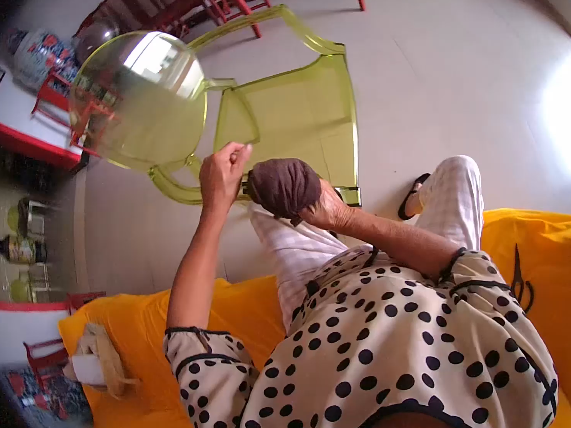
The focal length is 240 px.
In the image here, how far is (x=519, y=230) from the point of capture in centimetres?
34.4

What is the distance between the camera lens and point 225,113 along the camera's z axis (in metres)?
0.73

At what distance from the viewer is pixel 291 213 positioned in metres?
0.36

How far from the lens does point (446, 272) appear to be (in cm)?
27.2

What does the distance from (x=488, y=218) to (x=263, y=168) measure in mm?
532

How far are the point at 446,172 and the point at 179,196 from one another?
0.60 meters

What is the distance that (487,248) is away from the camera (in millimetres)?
380

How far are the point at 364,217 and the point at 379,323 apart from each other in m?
0.20

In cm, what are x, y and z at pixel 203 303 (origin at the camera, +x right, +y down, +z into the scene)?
(-13.1, 13.8, 33.4)

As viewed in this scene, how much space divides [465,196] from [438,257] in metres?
0.24

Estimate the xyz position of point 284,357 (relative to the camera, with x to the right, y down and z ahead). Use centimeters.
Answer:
(-0.7, 17.1, 24.5)

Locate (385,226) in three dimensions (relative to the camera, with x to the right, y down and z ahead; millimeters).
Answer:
(157, 19, 348)

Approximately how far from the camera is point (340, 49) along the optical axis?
1.933 ft

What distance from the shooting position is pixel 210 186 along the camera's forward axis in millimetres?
365

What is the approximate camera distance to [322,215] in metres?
0.36

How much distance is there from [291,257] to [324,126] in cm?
80.4

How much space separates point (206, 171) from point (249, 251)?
0.91m

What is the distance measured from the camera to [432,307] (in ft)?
0.67
